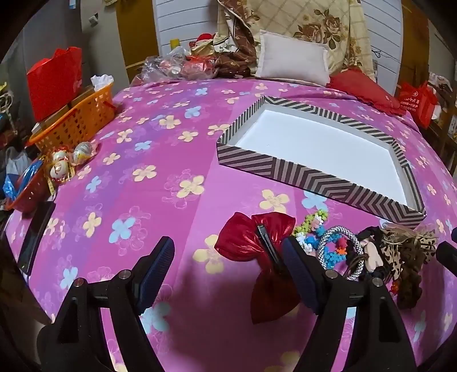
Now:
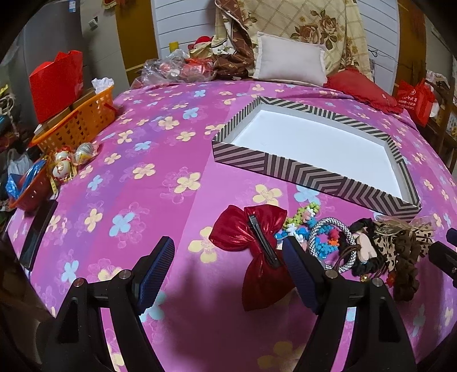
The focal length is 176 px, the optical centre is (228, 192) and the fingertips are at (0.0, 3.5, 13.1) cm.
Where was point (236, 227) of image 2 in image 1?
[243, 236]
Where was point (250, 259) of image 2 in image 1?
[258, 271]
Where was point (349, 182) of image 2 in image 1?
[358, 189]
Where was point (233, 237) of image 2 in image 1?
[240, 247]
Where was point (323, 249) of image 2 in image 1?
[332, 259]
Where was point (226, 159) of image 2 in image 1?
[231, 162]
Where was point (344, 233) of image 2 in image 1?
[352, 242]
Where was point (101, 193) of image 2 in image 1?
[100, 195]
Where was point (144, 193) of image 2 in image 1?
[145, 196]
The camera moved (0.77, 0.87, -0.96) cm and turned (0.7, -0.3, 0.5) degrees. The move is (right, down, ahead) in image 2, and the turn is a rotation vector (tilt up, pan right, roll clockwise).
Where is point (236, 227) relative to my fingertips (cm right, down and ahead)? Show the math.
In image 1: (243, 236)
Lens distortion: too large to triangulate
Estimated depth ~ 16.3 cm
Right of the camera = (x - centre x) * depth / focal length = (236 - 228) * 16.3 / 176 = 0.7 cm
Down from the camera = (y - centre y) * depth / focal length = (227 - 192) * 16.3 / 176 = 3.2 cm
Offset = (right, down, depth) - fingertips = (0.7, 3.2, 16.3) - (0.0, 3.5, 13.1) = (0.7, -0.3, 3.2) cm
Between the fingers? no
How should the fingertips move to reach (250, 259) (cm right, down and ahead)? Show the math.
In image 1: (258, 271)
Lens distortion: too large to triangulate
Estimated depth ~ 15.9 cm
Right of the camera ~ 2.0 cm
Down from the camera ~ 6.4 cm
Offset = (right, down, depth) - fingertips = (2.0, 6.4, 15.9) - (0.0, 3.5, 13.1) = (2.0, 2.9, 2.8) cm
Between the fingers? no
